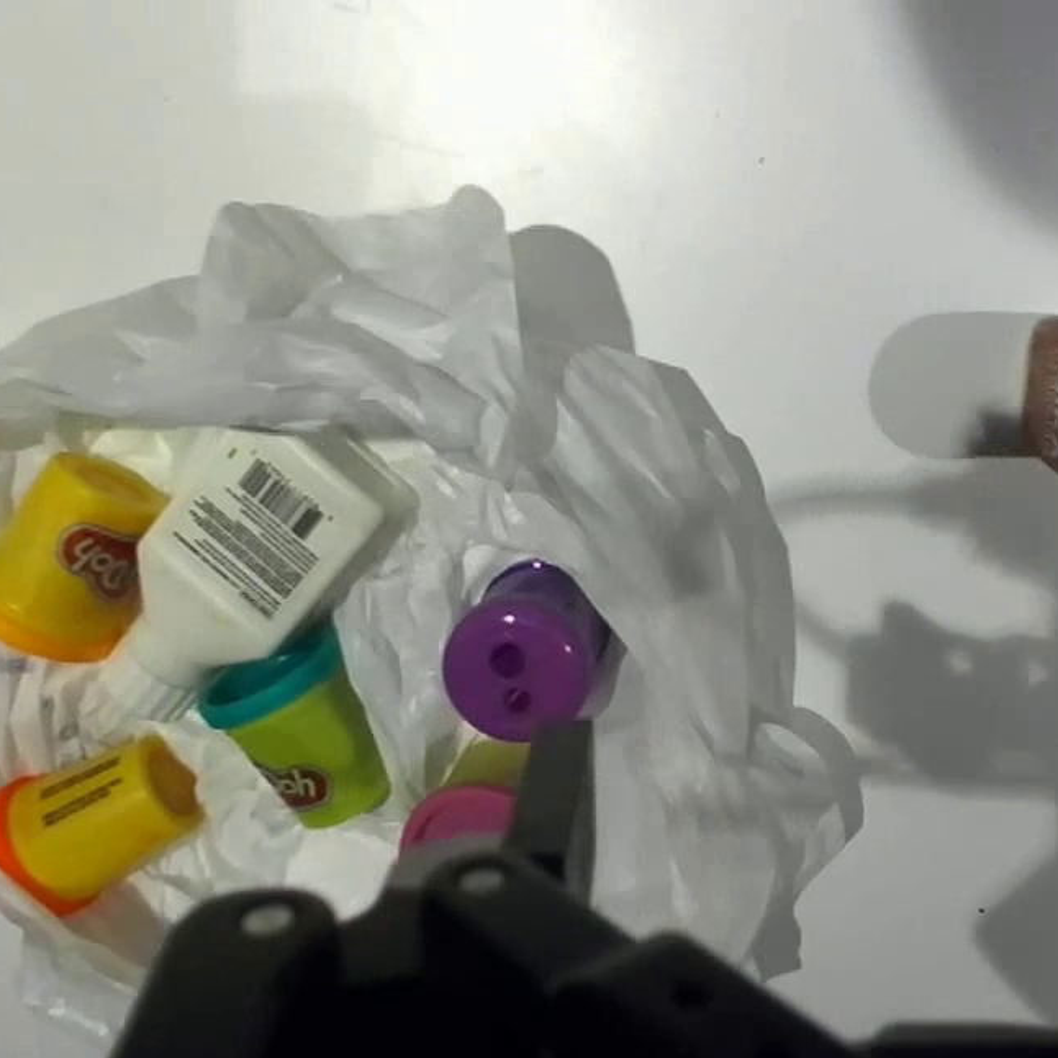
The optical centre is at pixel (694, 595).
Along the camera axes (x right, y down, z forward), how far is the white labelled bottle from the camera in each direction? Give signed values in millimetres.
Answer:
(-137, -24, 376)
